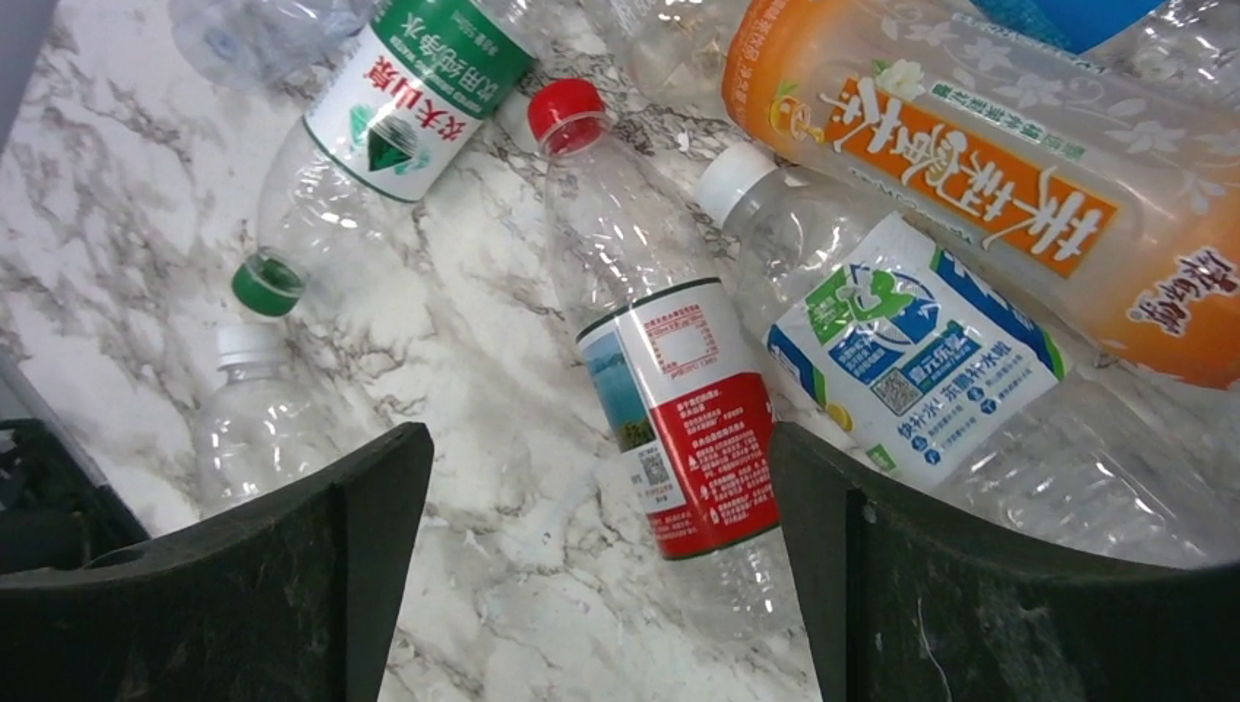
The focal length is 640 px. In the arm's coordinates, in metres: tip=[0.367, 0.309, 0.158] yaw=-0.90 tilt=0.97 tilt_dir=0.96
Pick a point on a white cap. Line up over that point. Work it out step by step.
White cap: at (742, 164)
Spot straight below the gripper: (687, 414)
Error right in the image ≈ 0.017 m
Error up in the image ≈ 0.090 m
Image right, in the arm's axes = (cos(yaw), sin(yaw)) = (cos(-0.90), sin(-0.90)) = (0.622, -0.783)
Image up, in the arm's axes = (-sin(yaw), cos(yaw)) = (0.783, 0.622)
Move = error right × image right + error up × image up = 0.017 × (0.622, -0.783) + 0.090 × (0.783, 0.622) = (0.081, 0.043) m
New position = tip + move = (0.367, 0.309) + (0.081, 0.043) = (0.448, 0.352) m
Length of the move = √(0.081² + 0.043²) = 0.092 m
Lined up before moving (within 0.02 m)? 0.092 ≥ 0.02, so no
